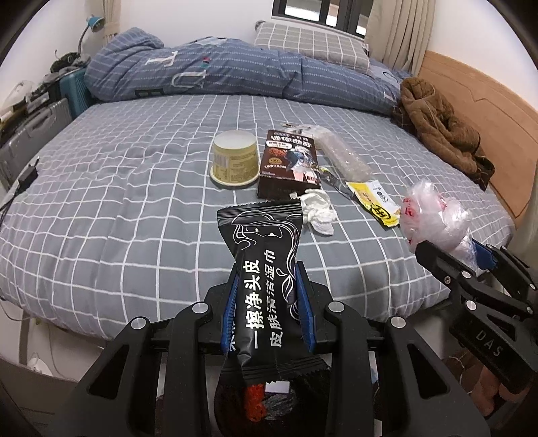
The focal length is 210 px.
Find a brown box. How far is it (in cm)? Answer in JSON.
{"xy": [288, 167], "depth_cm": 29.7}
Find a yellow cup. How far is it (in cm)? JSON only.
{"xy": [236, 166], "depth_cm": 29.7}
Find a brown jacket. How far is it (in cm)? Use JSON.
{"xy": [424, 113], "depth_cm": 64.6}
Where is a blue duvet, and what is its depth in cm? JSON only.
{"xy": [135, 66], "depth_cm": 60.0}
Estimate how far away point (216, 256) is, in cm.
22.8
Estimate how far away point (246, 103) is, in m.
0.677
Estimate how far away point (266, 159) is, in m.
0.306
